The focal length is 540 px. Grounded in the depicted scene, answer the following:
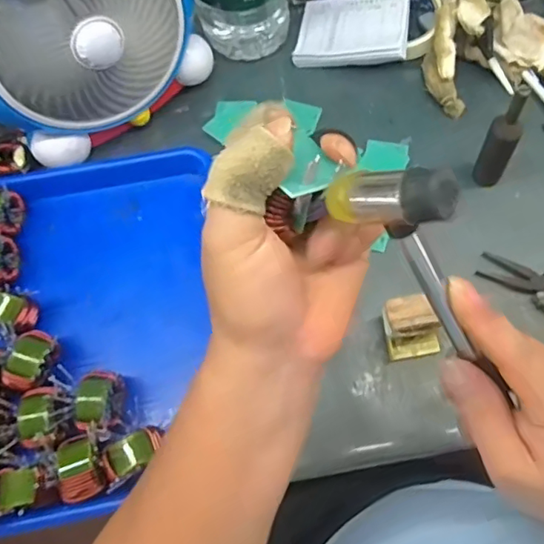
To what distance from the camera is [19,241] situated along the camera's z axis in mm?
584

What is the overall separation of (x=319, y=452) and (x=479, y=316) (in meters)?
0.298

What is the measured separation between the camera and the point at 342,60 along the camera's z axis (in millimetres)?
600

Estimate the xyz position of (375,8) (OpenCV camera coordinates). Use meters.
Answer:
(0.124, -0.313, 0.605)

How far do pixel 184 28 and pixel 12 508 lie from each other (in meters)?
0.460

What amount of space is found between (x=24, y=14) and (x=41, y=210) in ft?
0.651

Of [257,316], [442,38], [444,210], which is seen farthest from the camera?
[442,38]

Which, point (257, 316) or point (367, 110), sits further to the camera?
point (367, 110)

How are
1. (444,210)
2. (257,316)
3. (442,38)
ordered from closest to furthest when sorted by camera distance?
(444,210), (257,316), (442,38)

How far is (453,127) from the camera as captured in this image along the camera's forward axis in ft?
1.875

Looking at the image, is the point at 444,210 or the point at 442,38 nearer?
the point at 444,210

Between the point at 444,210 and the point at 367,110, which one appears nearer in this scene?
the point at 444,210

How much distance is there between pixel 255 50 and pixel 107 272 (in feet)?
1.006

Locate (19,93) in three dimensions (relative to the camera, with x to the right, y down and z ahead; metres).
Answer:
(-0.223, -0.163, 0.506)

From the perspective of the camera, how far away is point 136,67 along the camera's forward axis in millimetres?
565

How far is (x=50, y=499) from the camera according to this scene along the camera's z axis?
1.518 feet

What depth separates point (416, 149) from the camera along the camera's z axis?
569 mm

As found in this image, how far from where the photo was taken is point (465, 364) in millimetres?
282

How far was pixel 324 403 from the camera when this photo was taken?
51.6 centimetres

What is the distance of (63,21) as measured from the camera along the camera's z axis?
19.60 inches

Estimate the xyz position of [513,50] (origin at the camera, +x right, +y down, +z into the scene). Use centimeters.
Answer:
(27.7, -25.4, 56.9)

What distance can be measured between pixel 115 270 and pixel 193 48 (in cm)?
25.6

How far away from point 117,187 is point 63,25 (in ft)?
0.535
